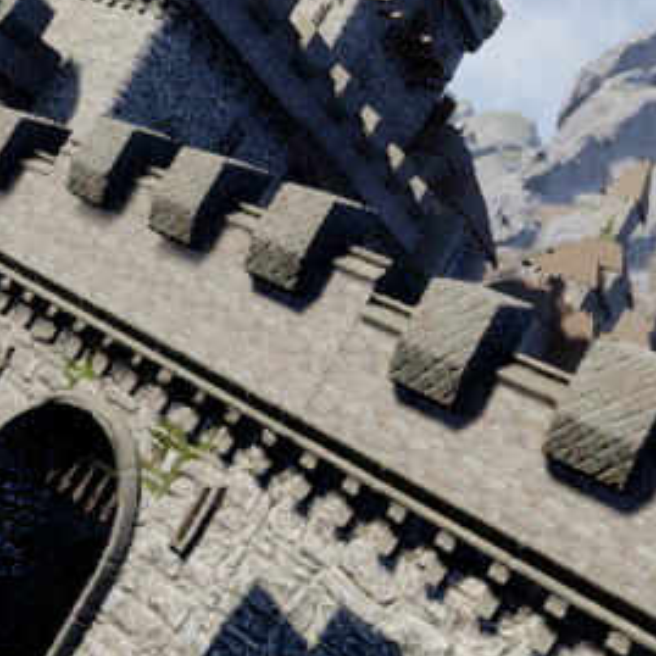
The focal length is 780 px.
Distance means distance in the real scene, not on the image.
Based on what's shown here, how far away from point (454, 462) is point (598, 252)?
6077 centimetres

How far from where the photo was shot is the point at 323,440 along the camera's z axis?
13.4 m

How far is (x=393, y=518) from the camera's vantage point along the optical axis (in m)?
12.1

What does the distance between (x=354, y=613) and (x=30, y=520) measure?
420 inches

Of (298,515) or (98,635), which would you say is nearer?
(298,515)

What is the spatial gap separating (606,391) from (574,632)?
3500 mm

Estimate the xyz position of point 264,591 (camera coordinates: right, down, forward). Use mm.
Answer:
(-1080, 4564, 13248)

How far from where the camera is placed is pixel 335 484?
13407 mm

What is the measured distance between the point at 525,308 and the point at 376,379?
2751 millimetres

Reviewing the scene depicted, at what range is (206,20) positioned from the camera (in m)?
33.7

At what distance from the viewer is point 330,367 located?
13.9 meters

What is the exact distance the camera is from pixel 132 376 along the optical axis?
1677 cm

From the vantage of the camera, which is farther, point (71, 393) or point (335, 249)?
point (71, 393)

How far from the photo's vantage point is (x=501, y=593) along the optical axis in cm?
1095

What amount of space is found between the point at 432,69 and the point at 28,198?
35992 mm

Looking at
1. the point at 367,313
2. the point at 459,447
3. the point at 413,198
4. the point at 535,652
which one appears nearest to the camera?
the point at 535,652

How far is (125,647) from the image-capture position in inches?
560

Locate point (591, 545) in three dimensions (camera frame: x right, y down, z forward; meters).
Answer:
(3.69, 3.03, 10.24)

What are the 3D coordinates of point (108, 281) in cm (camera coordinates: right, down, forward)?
(-451, -85, 1772)

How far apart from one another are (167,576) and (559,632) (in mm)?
7444

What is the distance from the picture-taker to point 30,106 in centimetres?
3508

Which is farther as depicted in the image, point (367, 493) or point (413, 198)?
point (413, 198)

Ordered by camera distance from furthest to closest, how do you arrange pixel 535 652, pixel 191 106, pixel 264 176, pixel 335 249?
pixel 191 106 → pixel 264 176 → pixel 335 249 → pixel 535 652
